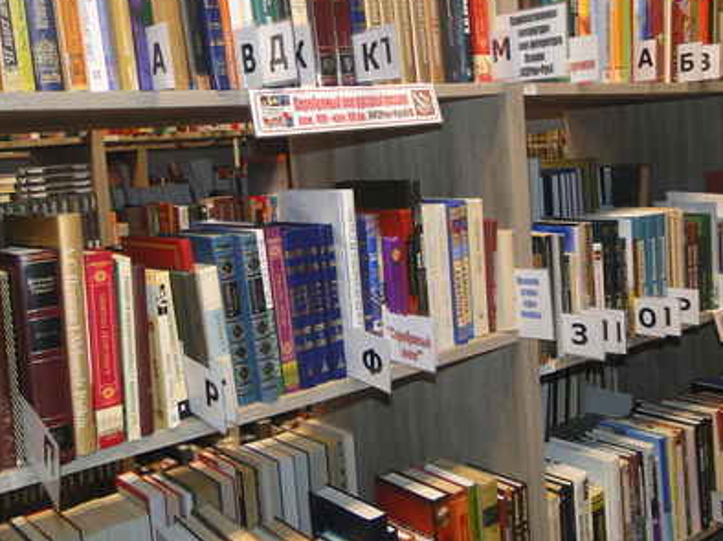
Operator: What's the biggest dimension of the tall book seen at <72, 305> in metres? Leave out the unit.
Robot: 0.235
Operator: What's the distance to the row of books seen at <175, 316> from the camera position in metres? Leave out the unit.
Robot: 1.176
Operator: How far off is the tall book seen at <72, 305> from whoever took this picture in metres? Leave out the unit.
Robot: 1.086
